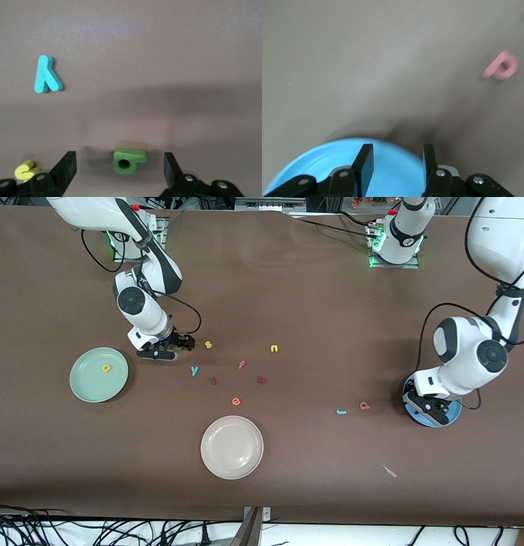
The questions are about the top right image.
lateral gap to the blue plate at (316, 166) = 9 cm to the left.
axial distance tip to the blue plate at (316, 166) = 5 cm.
